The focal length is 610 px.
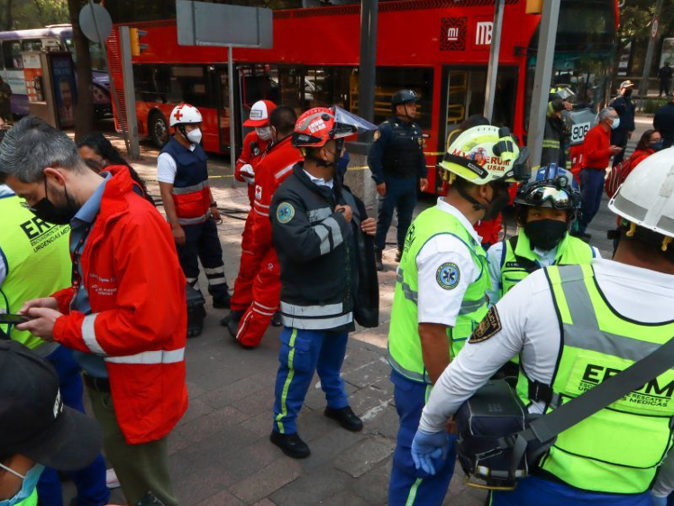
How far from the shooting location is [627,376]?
161 centimetres

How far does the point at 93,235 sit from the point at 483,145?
1539 millimetres

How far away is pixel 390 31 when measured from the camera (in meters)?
9.78

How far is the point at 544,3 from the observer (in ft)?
16.2

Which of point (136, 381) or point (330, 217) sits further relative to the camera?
point (330, 217)

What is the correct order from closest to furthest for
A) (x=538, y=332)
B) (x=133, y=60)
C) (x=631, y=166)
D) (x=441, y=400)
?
(x=538, y=332)
(x=441, y=400)
(x=631, y=166)
(x=133, y=60)

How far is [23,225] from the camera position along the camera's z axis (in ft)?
8.55

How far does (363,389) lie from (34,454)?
3420mm

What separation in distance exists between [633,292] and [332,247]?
6.55ft

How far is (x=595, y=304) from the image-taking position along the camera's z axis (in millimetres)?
1638

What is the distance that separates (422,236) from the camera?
243 centimetres

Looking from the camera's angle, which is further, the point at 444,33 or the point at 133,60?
the point at 133,60

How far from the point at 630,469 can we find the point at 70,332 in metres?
1.88

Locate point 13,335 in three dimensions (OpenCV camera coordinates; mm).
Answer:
(-1419, 360, 2658)

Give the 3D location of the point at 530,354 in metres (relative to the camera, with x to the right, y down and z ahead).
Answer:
(0.55, 0.29, 1.74)

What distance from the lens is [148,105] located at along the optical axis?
15.9 metres

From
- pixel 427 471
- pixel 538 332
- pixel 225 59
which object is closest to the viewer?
pixel 538 332

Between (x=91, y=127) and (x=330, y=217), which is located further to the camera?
(x=91, y=127)

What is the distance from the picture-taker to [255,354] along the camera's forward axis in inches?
197

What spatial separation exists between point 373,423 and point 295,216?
5.07ft

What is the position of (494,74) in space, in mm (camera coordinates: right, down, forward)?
(1519, -1727, 5899)

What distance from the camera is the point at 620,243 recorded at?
67.8 inches

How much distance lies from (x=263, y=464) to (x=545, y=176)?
2.29 meters
